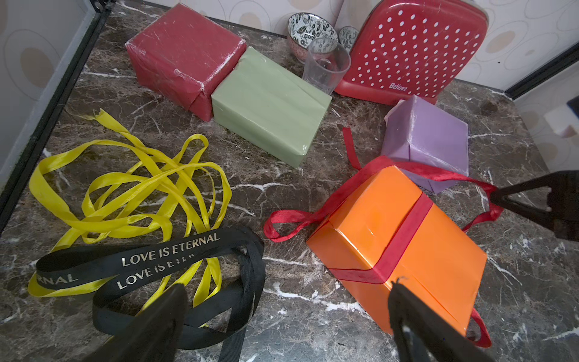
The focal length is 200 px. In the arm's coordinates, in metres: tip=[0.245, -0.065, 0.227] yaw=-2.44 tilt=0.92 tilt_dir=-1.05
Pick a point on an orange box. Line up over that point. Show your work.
Orange box: pixel (391, 226)
Going straight down, the gripper lands at: (253, 285)
Offset right in the picture ≈ 0.157 m
Offset up in the picture ≈ 0.061 m
Picture right, in the arm's axes = (cos(yaw), sin(yaw)) = (cos(-2.44), sin(-2.44)) = (-0.764, -0.645)
Picture up, in the arm's axes = (-sin(yaw), cos(yaw)) = (0.645, -0.764)
Move = offset right · picture right + offset up · picture up = 0.157 · (-0.764, -0.645) + 0.061 · (0.645, -0.764) = (-0.081, -0.148) m
Goal = tip + move = (0.245, -0.065) + (-0.081, -0.148) = (0.164, -0.213) m
Length of the move = √((-0.081)² + (-0.148)²) = 0.169 m
Lined up already (within 0.02 m)? 0.169 ≥ 0.02, so no
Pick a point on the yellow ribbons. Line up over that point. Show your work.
Yellow ribbons: pixel (134, 196)
Going straight down, the gripper lands at: (253, 285)
Offset right in the picture ≈ -0.169 m
Offset up in the picture ≈ 0.104 m
Picture right, in the arm's axes = (cos(yaw), sin(yaw)) = (cos(-2.44), sin(-2.44)) = (-0.764, -0.645)
Picture up, in the arm's axes = (-sin(yaw), cos(yaw)) = (0.645, -0.764)
Move = offset right · picture right + offset up · picture up = -0.169 · (-0.764, -0.645) + 0.104 · (0.645, -0.764) = (0.196, 0.030) m
Goal = tip + move = (0.245, -0.065) + (0.196, 0.030) = (0.441, -0.035) m
Length of the move = √(0.196² + 0.030²) = 0.198 m
Lined up already (within 0.02 m)? 0.198 ≥ 0.02, so no
